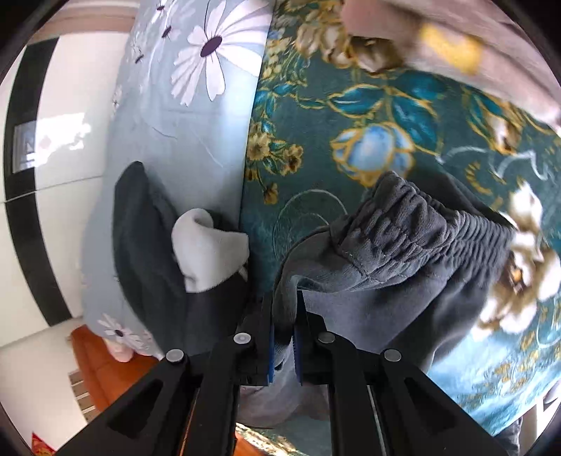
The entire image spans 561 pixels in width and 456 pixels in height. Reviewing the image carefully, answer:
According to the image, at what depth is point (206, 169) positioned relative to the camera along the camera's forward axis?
0.28 metres

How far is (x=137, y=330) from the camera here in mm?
710

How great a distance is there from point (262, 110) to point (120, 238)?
317mm

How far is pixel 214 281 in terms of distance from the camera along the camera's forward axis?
238 mm

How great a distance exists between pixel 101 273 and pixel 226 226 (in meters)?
0.87

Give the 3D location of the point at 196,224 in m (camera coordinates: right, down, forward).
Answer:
(-0.098, -0.020, 0.241)

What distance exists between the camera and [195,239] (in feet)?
0.78

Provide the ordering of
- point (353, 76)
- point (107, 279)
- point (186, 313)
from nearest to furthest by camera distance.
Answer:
point (353, 76) < point (186, 313) < point (107, 279)

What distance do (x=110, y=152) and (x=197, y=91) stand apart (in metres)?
0.83

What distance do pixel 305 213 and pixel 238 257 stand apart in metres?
0.10

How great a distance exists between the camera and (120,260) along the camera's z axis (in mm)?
308

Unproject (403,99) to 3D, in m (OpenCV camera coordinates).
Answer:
(0.117, -0.133, 0.146)

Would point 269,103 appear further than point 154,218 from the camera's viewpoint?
No

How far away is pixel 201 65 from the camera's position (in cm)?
22.3

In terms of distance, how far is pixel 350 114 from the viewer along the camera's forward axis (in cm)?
18.5

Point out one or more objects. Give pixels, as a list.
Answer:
- elastic waistband [414,214]
- grey sweatpants [403,253]

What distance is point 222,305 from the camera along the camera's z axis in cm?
25.4
